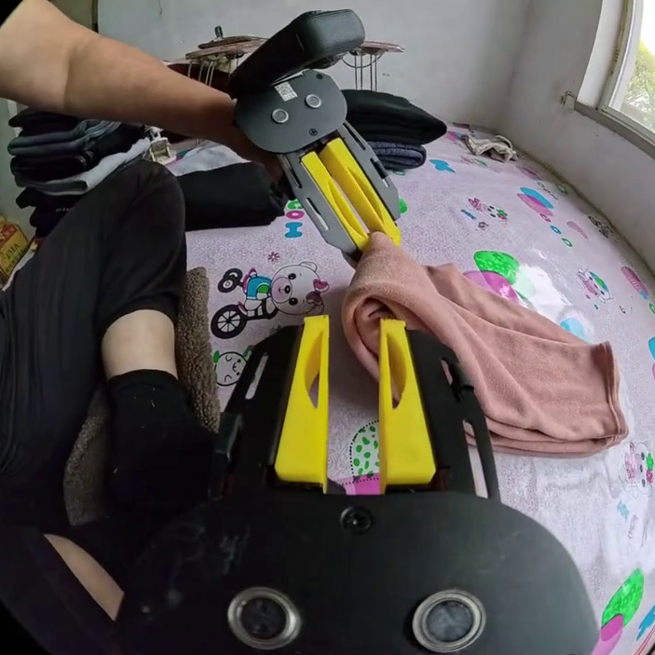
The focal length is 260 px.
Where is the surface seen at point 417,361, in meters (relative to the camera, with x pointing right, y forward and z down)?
(0.033, 0.091, 0.012)

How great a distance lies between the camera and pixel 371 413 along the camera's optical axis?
0.966 feet

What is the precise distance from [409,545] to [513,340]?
14.08 inches

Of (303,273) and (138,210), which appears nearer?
(138,210)

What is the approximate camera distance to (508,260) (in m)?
0.47

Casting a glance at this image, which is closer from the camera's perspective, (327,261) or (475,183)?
(327,261)

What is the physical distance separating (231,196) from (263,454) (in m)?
0.51

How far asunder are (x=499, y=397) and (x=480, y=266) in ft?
0.98

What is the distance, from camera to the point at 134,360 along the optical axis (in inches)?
9.40

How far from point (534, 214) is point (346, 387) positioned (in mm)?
806

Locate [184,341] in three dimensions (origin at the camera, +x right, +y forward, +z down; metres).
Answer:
(-0.187, 0.317, 0.019)

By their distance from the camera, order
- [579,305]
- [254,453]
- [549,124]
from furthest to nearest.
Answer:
[549,124], [579,305], [254,453]

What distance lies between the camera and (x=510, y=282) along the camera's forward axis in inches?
16.79

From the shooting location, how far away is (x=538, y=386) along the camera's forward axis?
0.27 meters

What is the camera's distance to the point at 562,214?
25.51 inches

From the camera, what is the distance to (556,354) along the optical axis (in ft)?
0.94

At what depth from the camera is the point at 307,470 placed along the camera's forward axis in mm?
62

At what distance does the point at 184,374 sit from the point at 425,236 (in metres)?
0.49

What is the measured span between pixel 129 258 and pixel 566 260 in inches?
35.29

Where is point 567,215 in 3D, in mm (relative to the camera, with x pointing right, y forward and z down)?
(881, 651, -412)

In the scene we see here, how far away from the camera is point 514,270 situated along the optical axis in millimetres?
449

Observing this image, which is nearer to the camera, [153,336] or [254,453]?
[254,453]

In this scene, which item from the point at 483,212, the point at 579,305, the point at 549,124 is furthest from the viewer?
the point at 549,124
